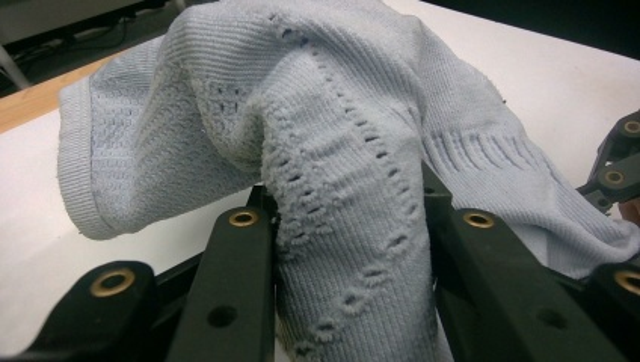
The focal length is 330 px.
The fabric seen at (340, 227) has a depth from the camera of 7.1 centimeters.
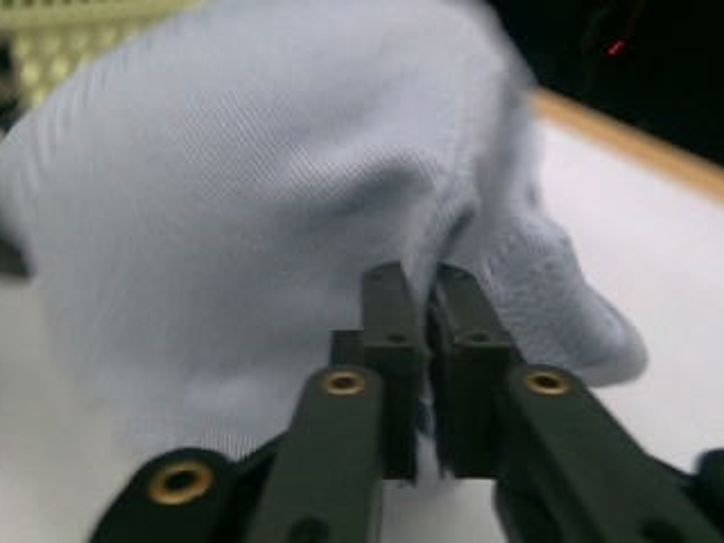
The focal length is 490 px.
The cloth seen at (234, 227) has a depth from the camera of 10.6 centimeters.
